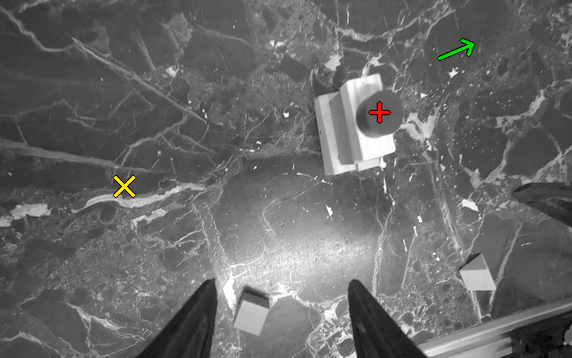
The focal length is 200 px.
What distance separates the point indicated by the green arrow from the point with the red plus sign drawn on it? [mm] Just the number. 234
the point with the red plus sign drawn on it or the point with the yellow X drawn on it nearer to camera point with the red plus sign drawn on it
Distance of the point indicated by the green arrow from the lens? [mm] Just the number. 254
